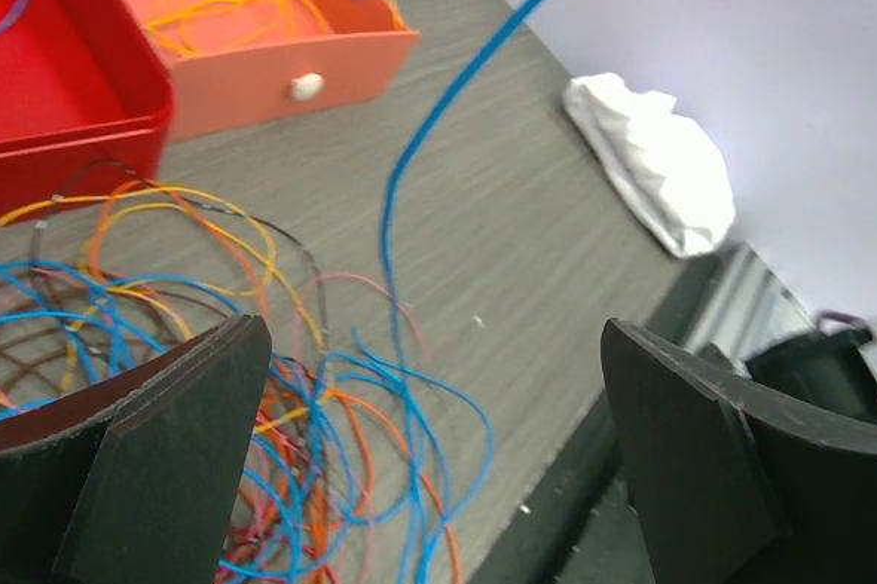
Advance the TCP 5 inches along its approach direction: would it remain short of the orange tray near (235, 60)? Answer yes or no. Yes
How far is the black strip near (513, 580) displaced sideways from the gripper fingers (inches)? right 1.6
gripper to the orange tray: go left or go right? left
